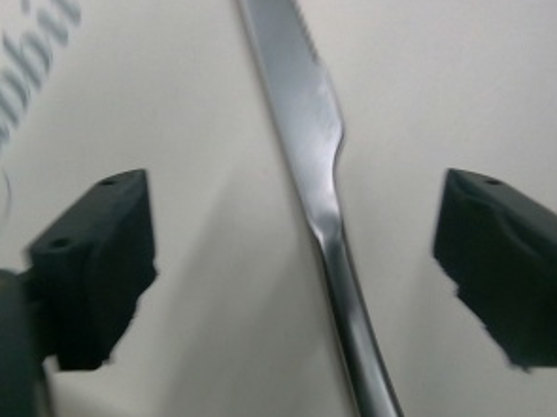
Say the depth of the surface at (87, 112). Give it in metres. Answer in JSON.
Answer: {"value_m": 0.13}
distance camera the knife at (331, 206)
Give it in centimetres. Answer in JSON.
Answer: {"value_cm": 14}
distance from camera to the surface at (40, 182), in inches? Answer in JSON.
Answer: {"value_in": 5}
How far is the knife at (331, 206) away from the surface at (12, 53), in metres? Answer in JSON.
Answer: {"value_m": 0.11}
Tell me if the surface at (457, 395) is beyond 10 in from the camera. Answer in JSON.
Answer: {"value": false}
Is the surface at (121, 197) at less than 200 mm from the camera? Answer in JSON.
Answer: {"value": true}
